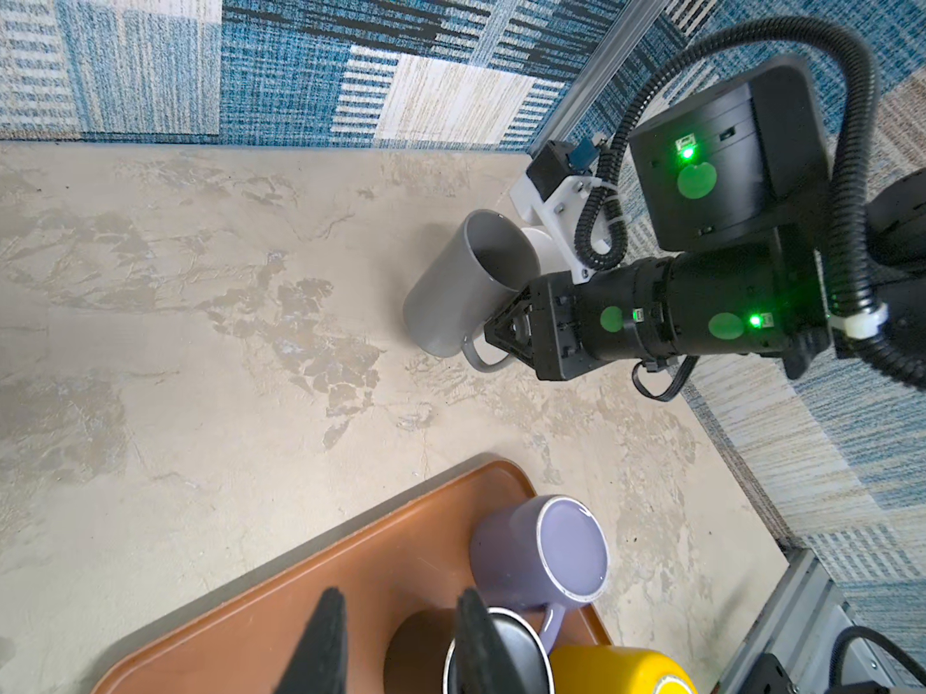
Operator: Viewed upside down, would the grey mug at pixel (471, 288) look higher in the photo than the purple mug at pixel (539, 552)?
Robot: no
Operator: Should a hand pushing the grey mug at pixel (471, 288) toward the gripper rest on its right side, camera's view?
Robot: yes
